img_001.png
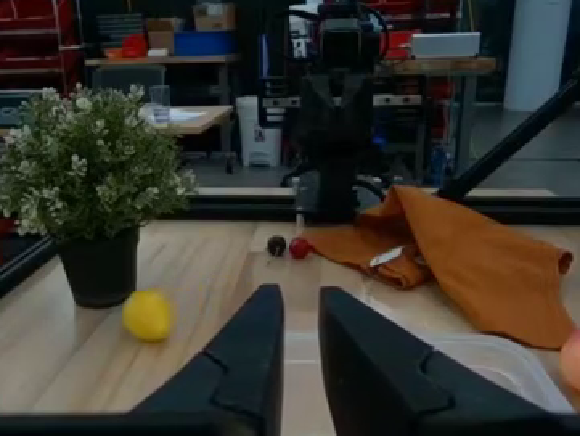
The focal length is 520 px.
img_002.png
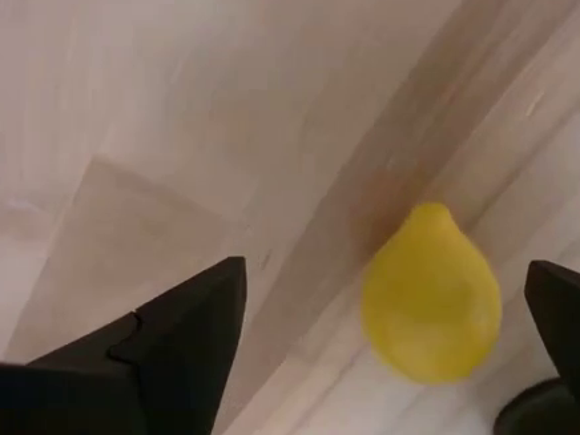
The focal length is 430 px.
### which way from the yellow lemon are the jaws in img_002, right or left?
left

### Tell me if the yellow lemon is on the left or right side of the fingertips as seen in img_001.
left

